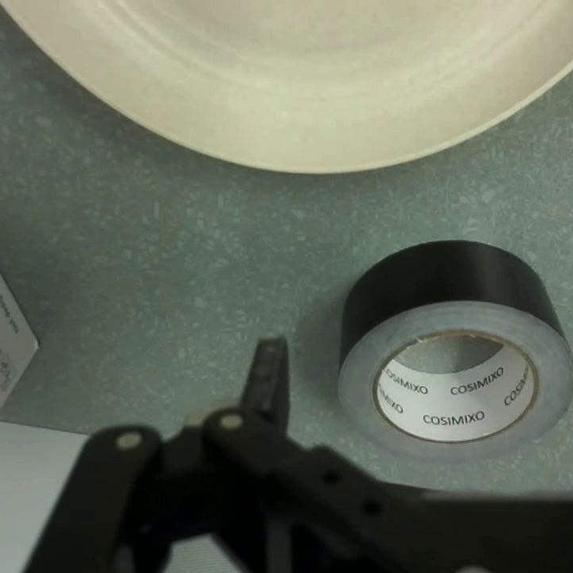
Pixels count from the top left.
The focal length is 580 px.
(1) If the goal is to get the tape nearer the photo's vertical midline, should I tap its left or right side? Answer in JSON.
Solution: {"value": "right"}
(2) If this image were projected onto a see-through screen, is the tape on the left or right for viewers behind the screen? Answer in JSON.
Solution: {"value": "left"}
